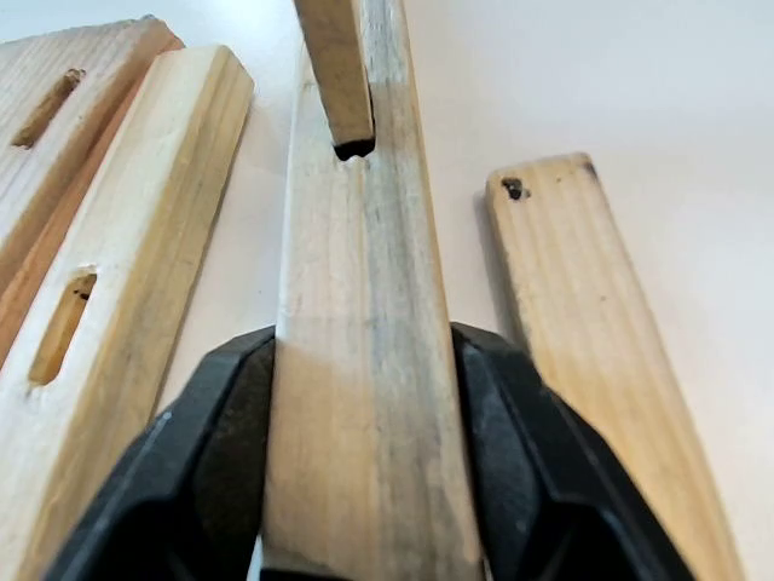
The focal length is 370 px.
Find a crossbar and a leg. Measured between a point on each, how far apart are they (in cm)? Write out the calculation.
Crossbar: pixel (331, 59), depth ≈ 8.4 cm
Leg: pixel (363, 398), depth ≈ 7.7 cm
Gap in the image plane ≈ 7.6 cm
Depth gap = 8.4 − 7.7 = 0.7 cm
Total distance = √(gap in the image plane² + depth gap²) = √(7.6² + 0.7²) = 7.6 cm
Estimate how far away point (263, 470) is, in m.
0.075
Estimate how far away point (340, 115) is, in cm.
9.8
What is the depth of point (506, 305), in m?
0.106
